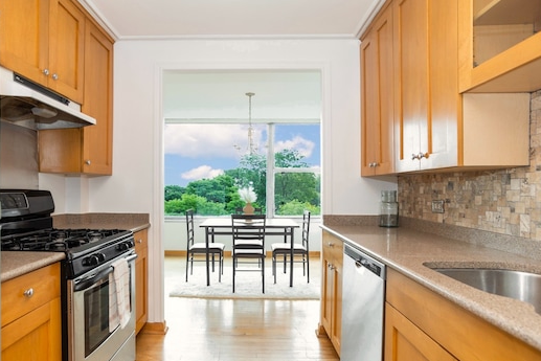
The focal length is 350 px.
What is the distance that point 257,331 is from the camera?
288 cm

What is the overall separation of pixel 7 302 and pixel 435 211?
2.27 m

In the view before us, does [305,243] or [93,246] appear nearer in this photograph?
[93,246]

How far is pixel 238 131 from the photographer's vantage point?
6.38m

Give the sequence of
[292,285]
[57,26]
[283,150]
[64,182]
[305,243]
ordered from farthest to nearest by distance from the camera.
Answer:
[283,150] > [305,243] > [292,285] > [64,182] > [57,26]

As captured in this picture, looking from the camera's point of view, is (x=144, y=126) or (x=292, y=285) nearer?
(x=144, y=126)

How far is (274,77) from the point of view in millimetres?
4128

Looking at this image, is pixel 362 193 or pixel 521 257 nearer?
pixel 521 257

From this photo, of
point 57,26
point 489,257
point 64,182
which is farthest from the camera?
point 64,182

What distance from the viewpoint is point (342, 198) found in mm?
2882

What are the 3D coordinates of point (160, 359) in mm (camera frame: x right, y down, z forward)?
(-772, 1254, 2368)

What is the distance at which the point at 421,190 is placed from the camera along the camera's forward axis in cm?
251

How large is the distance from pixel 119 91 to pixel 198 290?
236cm

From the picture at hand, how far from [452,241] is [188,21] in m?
2.30

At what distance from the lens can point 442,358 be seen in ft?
3.55

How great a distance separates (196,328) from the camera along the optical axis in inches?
115

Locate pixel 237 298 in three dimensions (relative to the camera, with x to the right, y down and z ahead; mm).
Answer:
(-366, 1277, 3716)

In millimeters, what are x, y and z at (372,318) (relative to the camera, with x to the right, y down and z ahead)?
(474, 652, 1662)

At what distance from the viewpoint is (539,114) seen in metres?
1.53

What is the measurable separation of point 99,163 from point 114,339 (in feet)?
4.30

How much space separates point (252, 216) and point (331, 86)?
5.99 ft

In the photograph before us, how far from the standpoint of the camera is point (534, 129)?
61.0 inches

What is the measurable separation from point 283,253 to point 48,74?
3.15 m
